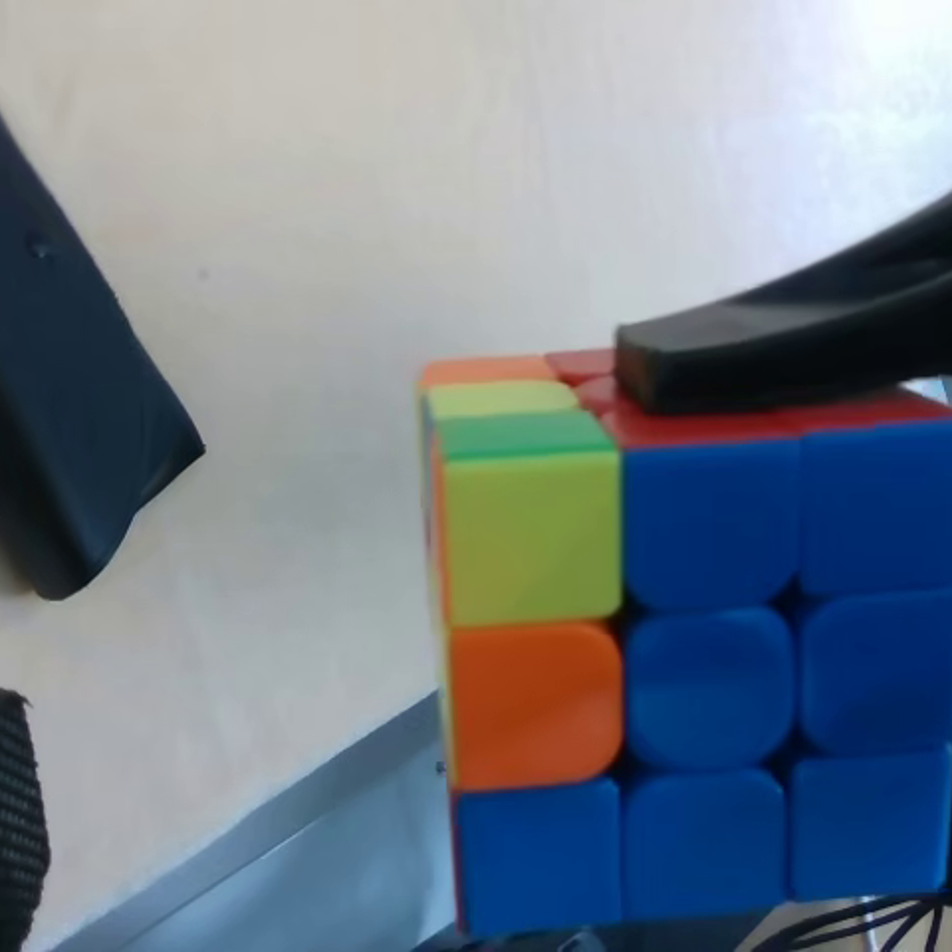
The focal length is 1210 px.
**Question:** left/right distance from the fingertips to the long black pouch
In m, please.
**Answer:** The sideways correction needed to align the end effector with the long black pouch is 0.134 metres to the left.

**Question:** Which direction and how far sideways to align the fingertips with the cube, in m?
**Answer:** Relative to the jaws, the side-to-side position of the cube is 0.021 metres to the right.

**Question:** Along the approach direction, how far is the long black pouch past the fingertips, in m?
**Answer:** The forward distance from the fingertips along the gripper's axis to the long black pouch is 0.229 metres.

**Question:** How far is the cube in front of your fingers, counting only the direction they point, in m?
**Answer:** Along the tool axis, the cube sits beyond the tool tip by 0.012 metres.

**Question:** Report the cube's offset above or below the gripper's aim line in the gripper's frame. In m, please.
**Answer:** According to the wrist camera, the cube sits relative to the claw's center line at 0.002 metres up.

